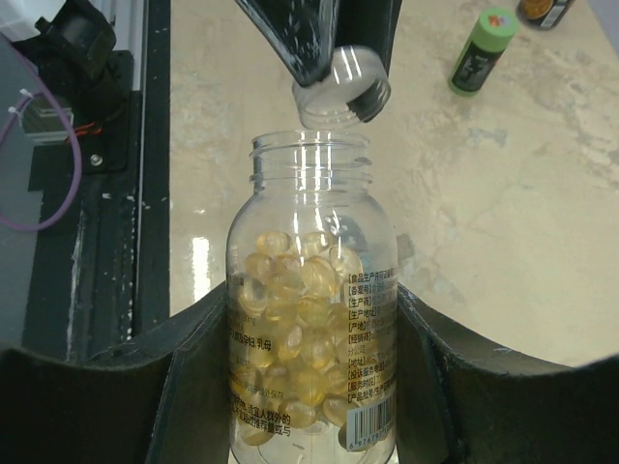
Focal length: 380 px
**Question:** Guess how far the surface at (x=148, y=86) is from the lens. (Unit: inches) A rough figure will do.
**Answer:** 21

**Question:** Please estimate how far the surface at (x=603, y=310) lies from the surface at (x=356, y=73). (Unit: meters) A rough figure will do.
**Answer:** 0.47

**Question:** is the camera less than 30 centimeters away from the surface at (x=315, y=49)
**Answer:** yes

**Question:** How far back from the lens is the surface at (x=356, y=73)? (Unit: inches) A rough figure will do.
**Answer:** 6

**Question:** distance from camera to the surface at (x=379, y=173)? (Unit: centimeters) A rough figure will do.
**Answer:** 50

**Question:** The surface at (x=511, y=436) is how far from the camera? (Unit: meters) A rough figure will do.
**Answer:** 0.06

